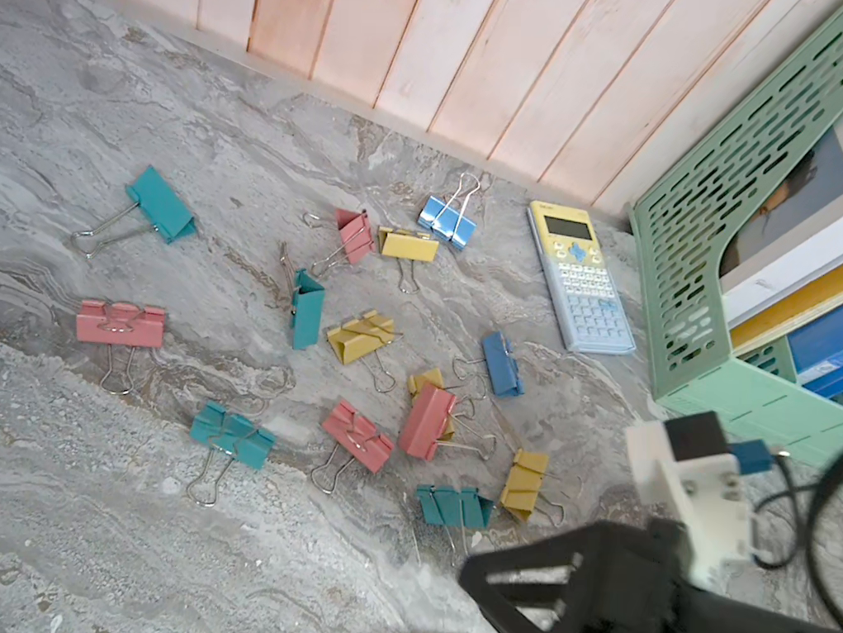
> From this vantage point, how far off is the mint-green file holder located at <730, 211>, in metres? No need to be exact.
Depth: 0.53 m.
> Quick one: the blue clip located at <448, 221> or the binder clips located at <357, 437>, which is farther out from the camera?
The blue clip sits farther back.
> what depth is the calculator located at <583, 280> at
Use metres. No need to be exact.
It's about 0.55 m away.
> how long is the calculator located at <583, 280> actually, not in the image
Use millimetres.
Looks like 161 mm.
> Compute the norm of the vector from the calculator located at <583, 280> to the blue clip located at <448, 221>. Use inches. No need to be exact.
My estimate is 6 in.
